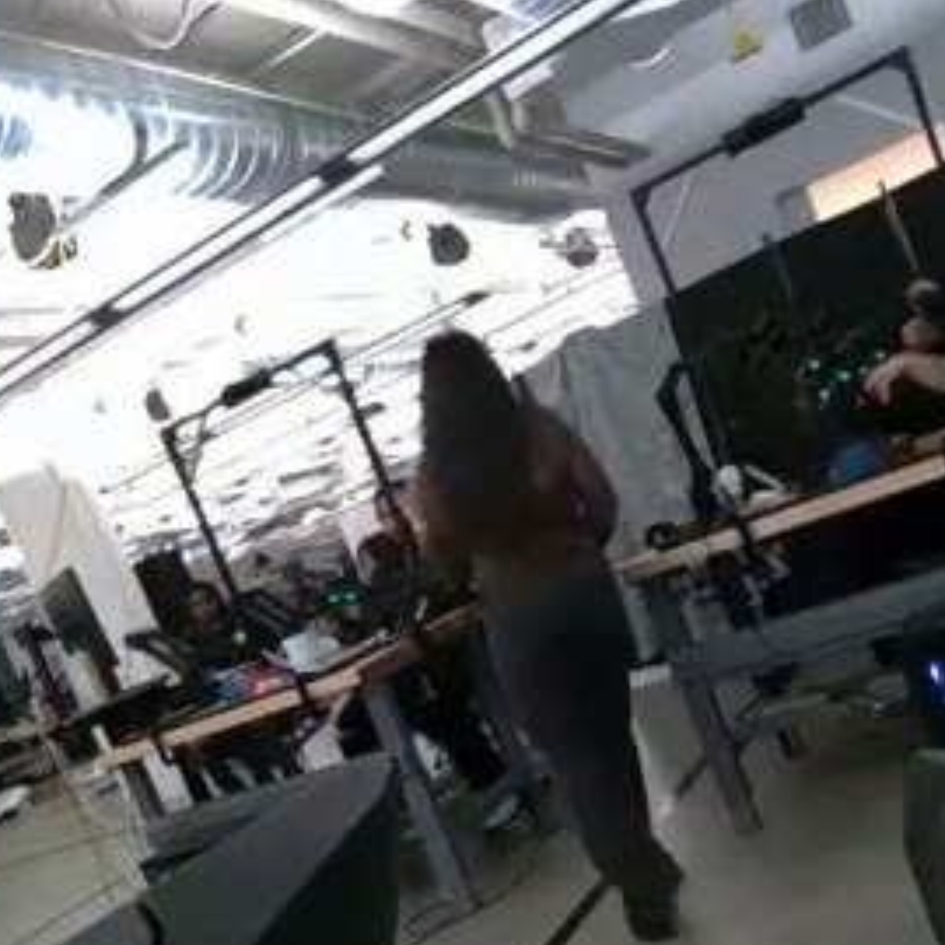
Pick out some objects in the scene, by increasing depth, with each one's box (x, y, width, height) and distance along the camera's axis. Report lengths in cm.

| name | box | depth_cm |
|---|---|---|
| wooden workbench | [98, 606, 382, 164] | 340.3 |
| black ceiling light | [7, 192, 70, 78] | 427.5 |
| black ceiling light | [427, 224, 45, 46] | 522.5 |

